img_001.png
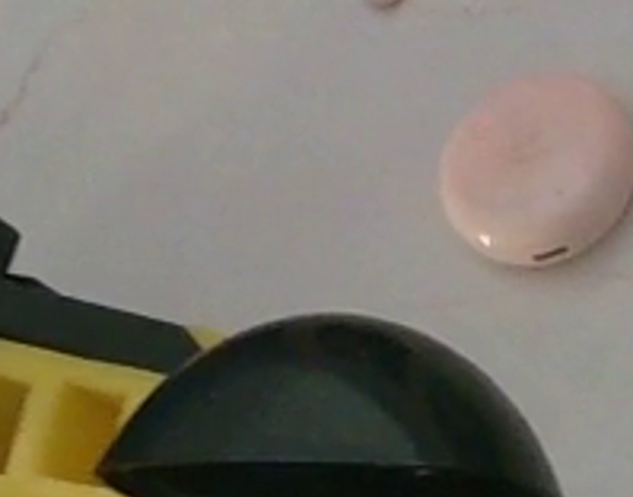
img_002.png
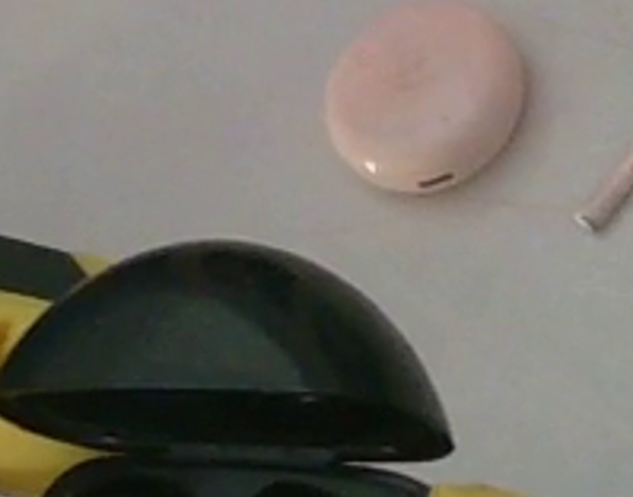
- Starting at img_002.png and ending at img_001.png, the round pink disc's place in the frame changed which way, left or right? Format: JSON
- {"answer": "right"}
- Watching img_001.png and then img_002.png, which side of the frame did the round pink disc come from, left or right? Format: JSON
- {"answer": "right"}
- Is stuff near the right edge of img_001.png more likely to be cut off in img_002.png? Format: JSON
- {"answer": "no"}
